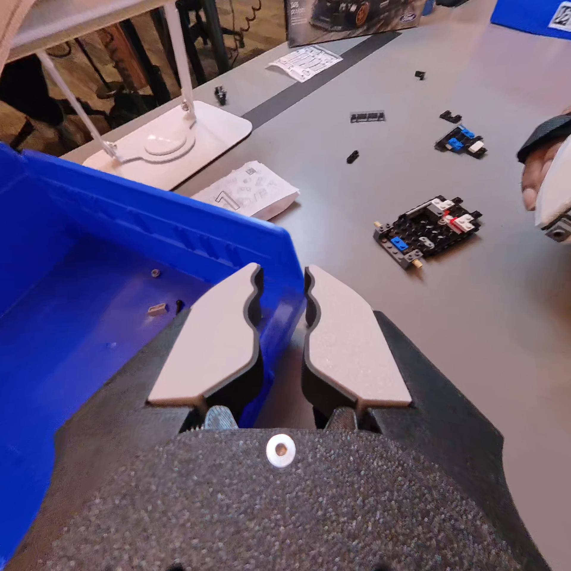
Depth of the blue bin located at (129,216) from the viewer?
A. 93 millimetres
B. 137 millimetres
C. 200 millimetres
C. 200 millimetres
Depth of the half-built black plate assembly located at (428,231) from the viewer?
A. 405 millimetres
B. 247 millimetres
B. 247 millimetres
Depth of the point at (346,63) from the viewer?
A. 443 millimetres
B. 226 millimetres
A. 443 millimetres
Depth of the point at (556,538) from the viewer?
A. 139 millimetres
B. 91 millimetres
A. 139 millimetres
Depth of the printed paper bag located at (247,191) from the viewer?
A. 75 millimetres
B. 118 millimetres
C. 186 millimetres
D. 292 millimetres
D. 292 millimetres
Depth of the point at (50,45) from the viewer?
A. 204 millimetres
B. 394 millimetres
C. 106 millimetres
A. 204 millimetres
